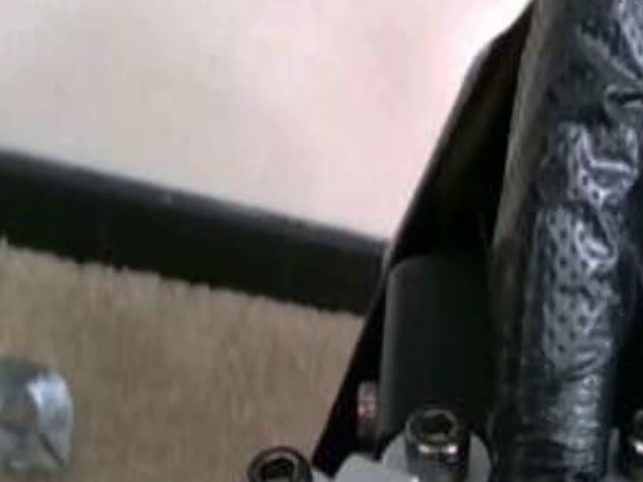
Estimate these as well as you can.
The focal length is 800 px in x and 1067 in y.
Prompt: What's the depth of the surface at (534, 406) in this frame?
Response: approximately 3.8 inches

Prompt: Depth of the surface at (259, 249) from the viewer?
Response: approximately 20.2 inches

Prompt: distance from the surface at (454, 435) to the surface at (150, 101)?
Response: approximately 14.7 inches

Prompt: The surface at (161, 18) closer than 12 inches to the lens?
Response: no

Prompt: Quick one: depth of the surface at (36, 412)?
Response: approximately 17.2 inches

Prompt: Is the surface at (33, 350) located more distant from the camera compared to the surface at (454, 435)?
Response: yes

